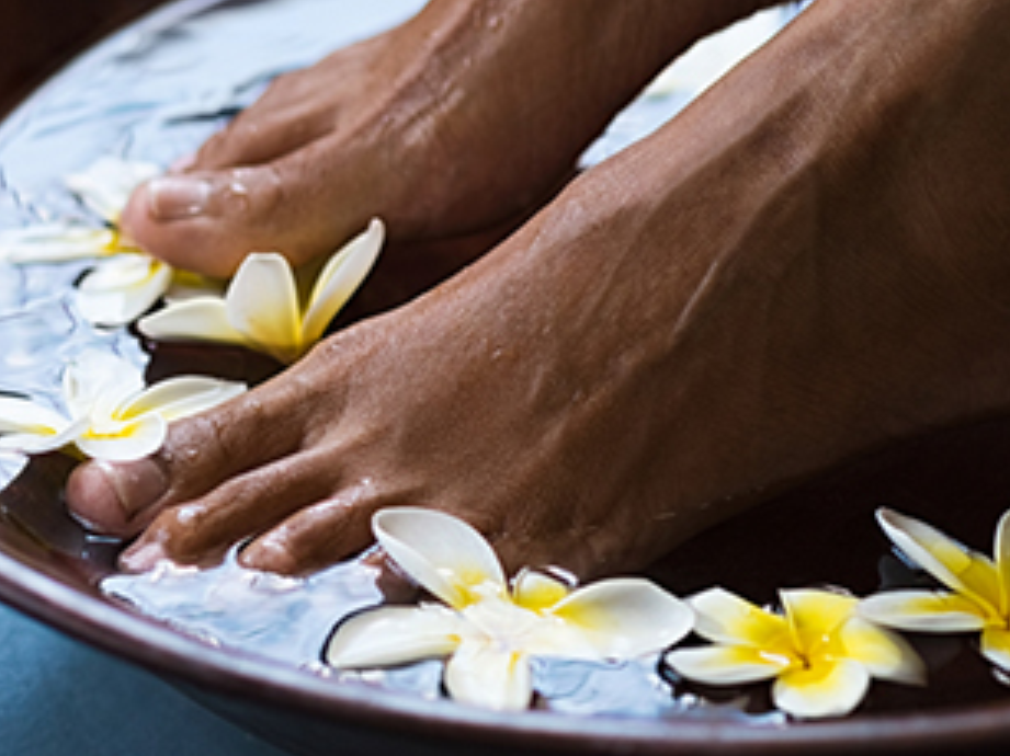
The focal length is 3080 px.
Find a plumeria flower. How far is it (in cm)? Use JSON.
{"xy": [495, 616], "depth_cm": 58.1}
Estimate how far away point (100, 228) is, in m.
0.716
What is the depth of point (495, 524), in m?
0.607
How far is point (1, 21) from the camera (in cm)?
80.0
